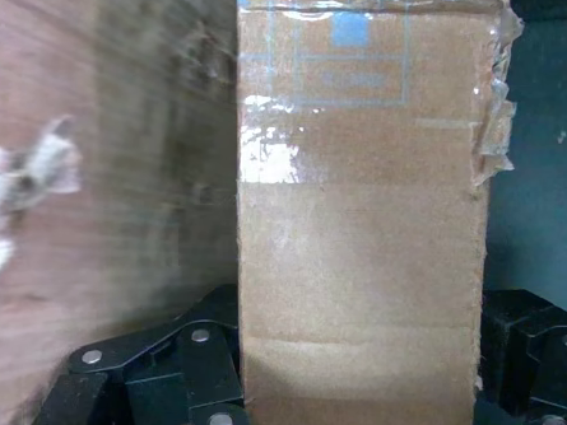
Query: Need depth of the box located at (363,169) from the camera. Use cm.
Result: The depth is 11.0 cm.
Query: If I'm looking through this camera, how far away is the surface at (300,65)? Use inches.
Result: Around 4.3 in.
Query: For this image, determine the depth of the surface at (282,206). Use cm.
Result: Somewhere near 11.3 cm.
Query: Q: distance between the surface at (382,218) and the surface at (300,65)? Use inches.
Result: 1.3 in
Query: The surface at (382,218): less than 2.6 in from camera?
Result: nope
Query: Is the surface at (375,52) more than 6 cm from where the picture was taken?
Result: yep
